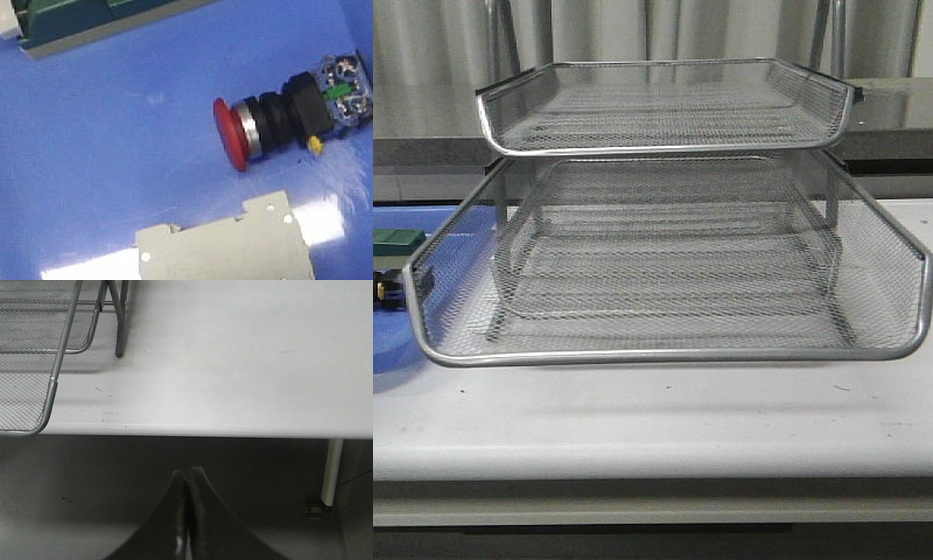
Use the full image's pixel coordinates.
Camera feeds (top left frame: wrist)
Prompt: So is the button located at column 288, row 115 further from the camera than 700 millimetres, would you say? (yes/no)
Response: No.

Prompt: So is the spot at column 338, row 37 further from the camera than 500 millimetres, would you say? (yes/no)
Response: No.

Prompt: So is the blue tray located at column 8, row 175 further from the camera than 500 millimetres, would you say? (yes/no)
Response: No.

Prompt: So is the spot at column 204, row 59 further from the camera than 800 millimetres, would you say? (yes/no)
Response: No.

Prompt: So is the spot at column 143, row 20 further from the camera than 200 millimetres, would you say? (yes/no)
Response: Yes.

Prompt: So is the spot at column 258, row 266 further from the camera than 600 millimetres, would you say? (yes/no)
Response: No.

